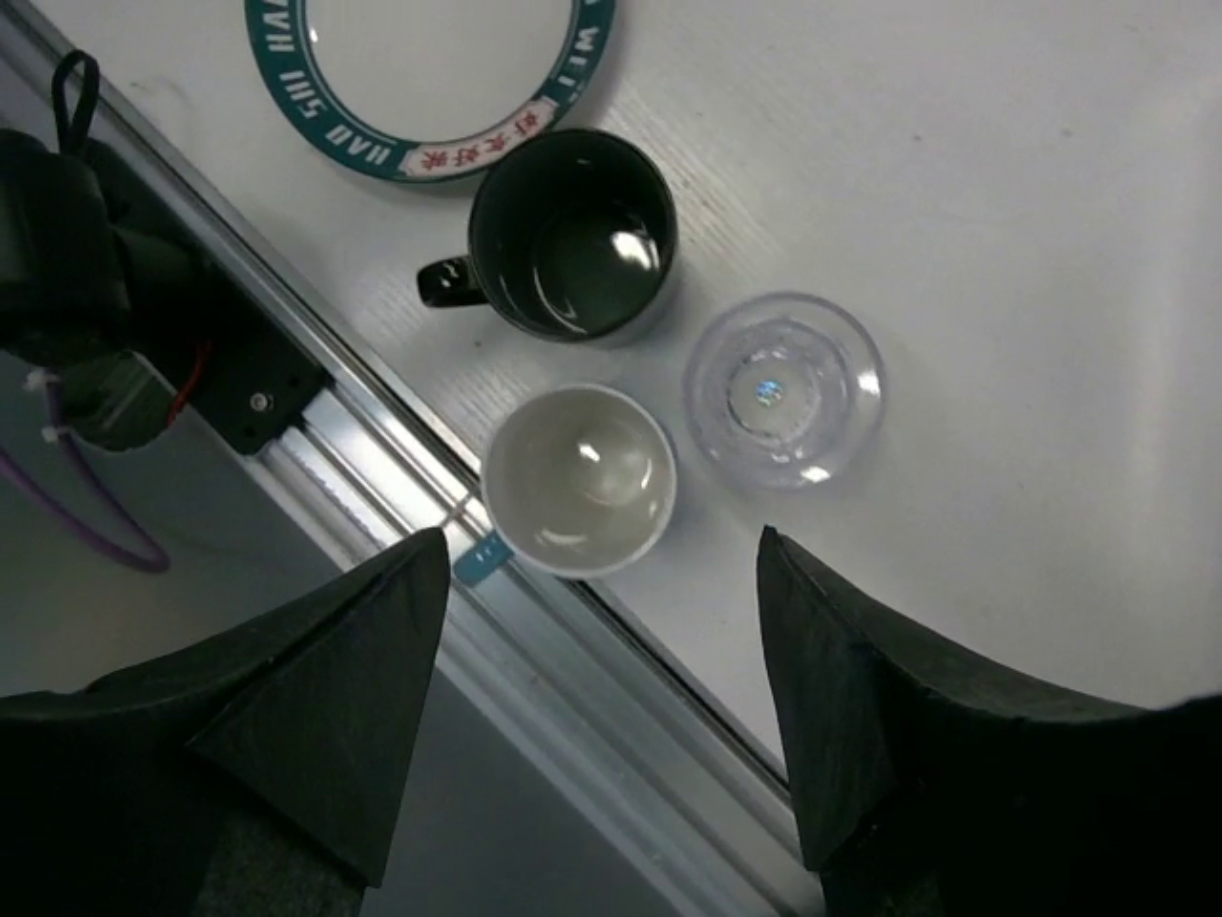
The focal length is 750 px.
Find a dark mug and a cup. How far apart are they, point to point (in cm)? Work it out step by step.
Dark mug: pixel (575, 224), depth ≈ 38.9 cm
Cup: pixel (579, 467), depth ≈ 35.4 cm
Gap in the image plane ≈ 12.5 cm
Depth gap = 38.9 − 35.4 = 3.5 cm
Distance = √(gap in the image plane² + depth gap²) = √(12.5² + 3.5²) = 13.0 cm
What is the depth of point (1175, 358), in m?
0.37
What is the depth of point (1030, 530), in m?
0.39
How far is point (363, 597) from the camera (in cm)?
10.4
